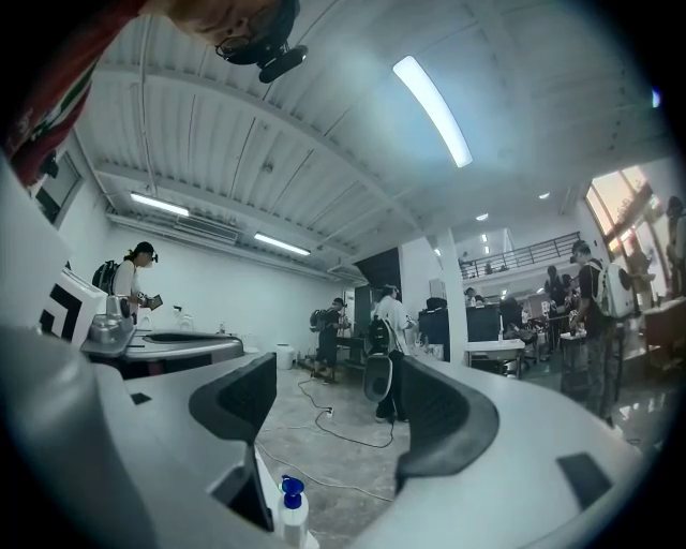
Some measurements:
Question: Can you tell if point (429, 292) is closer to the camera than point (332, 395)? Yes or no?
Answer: No

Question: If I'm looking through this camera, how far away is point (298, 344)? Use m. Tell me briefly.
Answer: 4.02 meters or so.

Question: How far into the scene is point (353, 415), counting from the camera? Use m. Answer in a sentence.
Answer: It's roughly 1.49 meters from the lens.

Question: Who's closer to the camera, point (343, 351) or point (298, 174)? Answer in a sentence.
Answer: I'd say point (298, 174).

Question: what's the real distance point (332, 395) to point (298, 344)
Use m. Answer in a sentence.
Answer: They're about 2.20 meters apart.

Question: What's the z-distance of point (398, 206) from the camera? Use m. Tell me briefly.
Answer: About 2.15 meters from the camera.

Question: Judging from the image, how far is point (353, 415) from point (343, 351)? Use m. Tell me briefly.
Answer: Approximately 3.51 meters.

